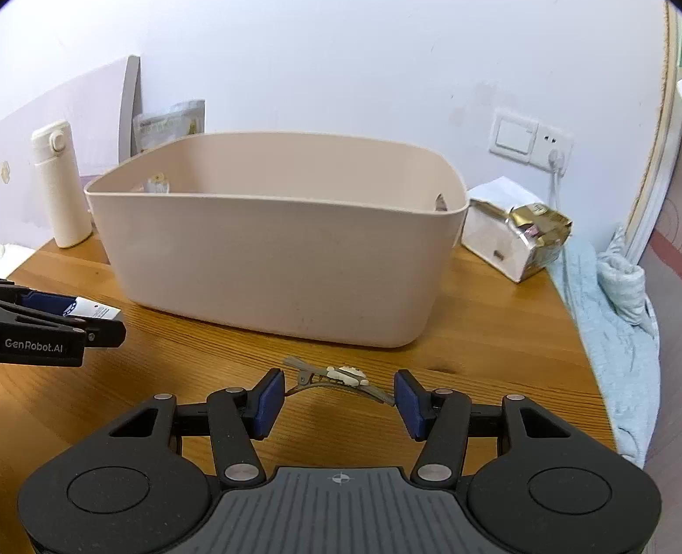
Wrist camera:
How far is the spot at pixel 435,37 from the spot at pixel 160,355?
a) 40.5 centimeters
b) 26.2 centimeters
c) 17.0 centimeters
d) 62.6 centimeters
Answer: d
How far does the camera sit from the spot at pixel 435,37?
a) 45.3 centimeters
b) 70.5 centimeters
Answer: a
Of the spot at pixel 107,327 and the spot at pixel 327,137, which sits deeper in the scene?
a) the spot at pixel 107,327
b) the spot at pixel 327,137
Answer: b
